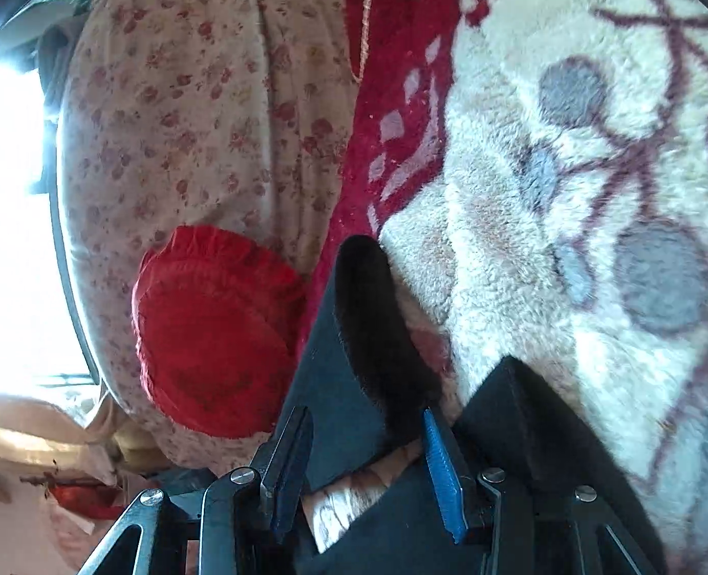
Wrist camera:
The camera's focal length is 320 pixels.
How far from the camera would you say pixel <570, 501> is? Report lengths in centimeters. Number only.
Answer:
5.3
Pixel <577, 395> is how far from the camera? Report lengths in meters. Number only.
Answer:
0.069
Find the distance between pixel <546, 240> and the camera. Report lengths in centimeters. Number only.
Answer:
8.2
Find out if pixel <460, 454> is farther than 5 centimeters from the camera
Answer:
Yes.
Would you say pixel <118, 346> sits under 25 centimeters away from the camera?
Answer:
No.
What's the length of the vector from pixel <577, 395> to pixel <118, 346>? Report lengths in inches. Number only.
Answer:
32.2
